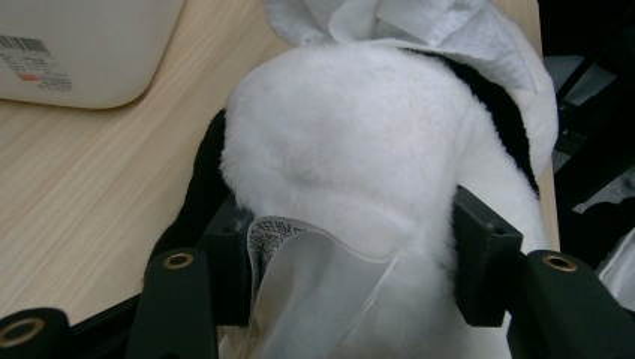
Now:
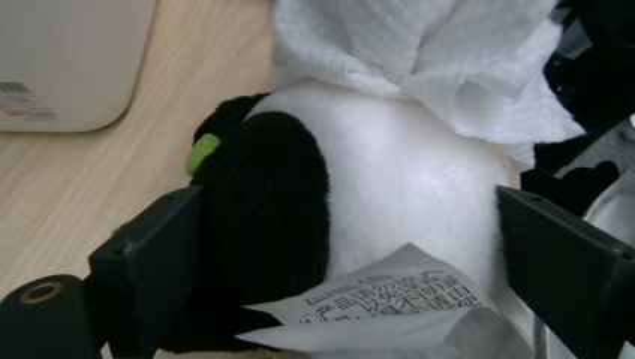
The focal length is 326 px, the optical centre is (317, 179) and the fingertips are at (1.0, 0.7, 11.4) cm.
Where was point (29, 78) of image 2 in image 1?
[49, 35]
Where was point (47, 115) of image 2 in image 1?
[61, 84]
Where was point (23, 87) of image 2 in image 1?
[41, 46]
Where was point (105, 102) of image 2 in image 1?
[125, 78]
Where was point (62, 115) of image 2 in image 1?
[77, 86]
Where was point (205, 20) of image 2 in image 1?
[234, 16]
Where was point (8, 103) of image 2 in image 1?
[22, 65]
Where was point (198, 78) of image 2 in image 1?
[222, 70]
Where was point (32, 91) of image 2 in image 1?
[50, 52]
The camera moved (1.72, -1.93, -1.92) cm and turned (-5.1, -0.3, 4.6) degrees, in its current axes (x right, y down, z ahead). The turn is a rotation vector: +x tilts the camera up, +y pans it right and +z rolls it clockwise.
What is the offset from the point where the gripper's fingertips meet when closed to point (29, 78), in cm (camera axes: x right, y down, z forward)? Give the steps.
In image 1: (49, 35)
Lens distortion: small
With the camera's turn undone = (49, 35) rotated by (5.1, 0.3, -4.6) degrees = (28, 23)
Parallax in y = 23 - 78 = -55 px
Pixels from centre = 23 - 179 = -156 px
Depth = (focal length * move down - pixels from centre * move ahead) / parallax = (326 * (-1.93) - (-156) * (-1.92)) / (-55) = (-629.18 - 299.52) / (-55) = -928.7 / (-55) = 16.9 cm
Right of the camera: about -15.1 cm
Down from the camera: about -5.3 cm
From the fingertips = (right, down, depth) - fingertips = (-15.1, -5.3, 16.9) - (1.0, 0.7, 11.4) = (-16.1, -6.0, 5.5) cm
Between the fingers? no
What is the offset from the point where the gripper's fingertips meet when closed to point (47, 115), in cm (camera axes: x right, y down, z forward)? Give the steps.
In image 1: (61, 84)
Lens distortion: small
With the camera's turn undone = (61, 84) rotated by (5.1, 0.3, -4.6) degrees = (49, 74)
Parallax in y = 74 - 115 = -41 px
Pixels from centre = 74 - 179 = -105 px
Depth = (focal length * move down - pixels from centre * move ahead) / parallax = (326 * (-1.93) - (-105) * (-1.92)) / (-41) = (-629.18 - 201.6) / (-41) = -830.78 / (-41) = 20.3 cm
Right of the camera: about -17.0 cm
Down from the camera: about -4.0 cm
From the fingertips = (right, down, depth) - fingertips = (-17.0, -4.0, 20.3) - (1.0, 0.7, 11.4) = (-18.0, -4.7, 8.9) cm
Between the fingers? no
